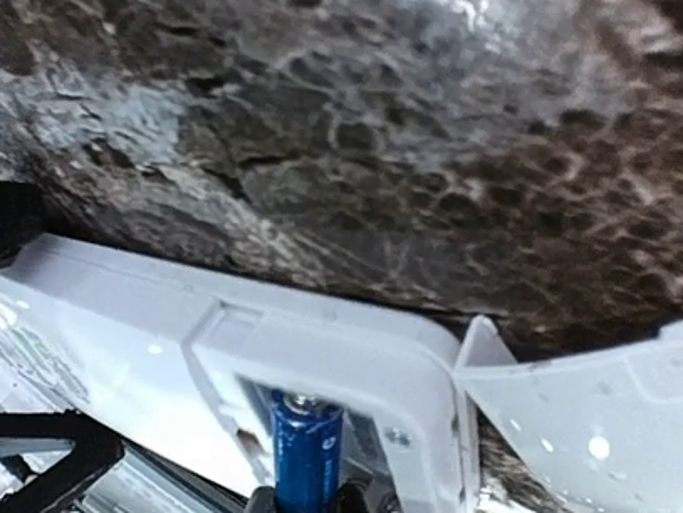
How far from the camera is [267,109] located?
6.2cm

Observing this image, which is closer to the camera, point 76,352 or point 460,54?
point 460,54

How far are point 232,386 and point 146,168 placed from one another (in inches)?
1.33

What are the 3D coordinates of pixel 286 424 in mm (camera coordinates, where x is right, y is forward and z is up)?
(-7, 76, -23)

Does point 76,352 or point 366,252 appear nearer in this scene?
point 366,252

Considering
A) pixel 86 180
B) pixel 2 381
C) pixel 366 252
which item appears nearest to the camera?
pixel 366 252

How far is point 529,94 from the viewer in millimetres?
46

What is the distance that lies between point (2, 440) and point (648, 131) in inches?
6.63

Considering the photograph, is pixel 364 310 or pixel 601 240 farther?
pixel 364 310

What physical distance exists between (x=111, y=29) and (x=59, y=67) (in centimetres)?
1.6

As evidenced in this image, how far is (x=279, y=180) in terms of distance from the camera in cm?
6.8

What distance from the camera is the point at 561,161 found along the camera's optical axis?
4.9 cm

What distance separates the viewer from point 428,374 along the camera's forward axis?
67 mm

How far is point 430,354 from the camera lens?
0.223ft

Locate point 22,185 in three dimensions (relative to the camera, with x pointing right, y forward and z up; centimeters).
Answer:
(-6.4, 10.3, 1.4)

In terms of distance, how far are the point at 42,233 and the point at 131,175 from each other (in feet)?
0.12

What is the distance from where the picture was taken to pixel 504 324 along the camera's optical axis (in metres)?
0.07

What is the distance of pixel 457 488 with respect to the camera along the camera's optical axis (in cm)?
7.9

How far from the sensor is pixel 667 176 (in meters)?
0.04

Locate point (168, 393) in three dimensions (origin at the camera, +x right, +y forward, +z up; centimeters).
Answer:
(-2.7, 8.8, -2.2)

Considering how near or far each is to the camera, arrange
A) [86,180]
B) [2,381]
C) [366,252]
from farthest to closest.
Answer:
[2,381] > [86,180] > [366,252]

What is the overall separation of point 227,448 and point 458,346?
0.05 meters
